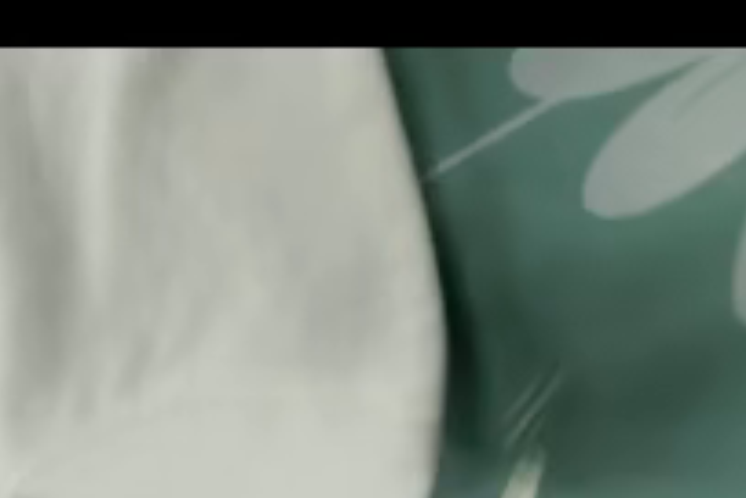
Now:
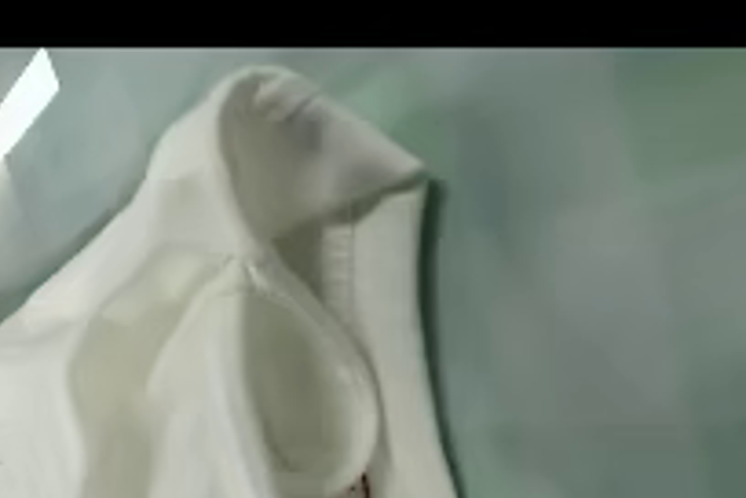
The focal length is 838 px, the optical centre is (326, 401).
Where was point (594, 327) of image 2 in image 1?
out of view
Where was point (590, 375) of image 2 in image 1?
out of view
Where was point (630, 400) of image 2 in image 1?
out of view
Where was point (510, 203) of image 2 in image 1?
out of view
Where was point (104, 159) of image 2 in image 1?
out of view
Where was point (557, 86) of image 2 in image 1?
out of view
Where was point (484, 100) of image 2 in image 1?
out of view
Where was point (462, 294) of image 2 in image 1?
out of view
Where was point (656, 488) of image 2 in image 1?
out of view
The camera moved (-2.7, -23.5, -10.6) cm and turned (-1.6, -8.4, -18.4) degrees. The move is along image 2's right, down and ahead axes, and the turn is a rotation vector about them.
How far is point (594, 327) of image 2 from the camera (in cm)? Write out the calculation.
Match in image 1: out of view, so can't triangulate
Depth ≈ 14.5 cm
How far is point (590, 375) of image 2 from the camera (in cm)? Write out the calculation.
Match in image 1: out of view, so can't triangulate
Depth ≈ 14.9 cm
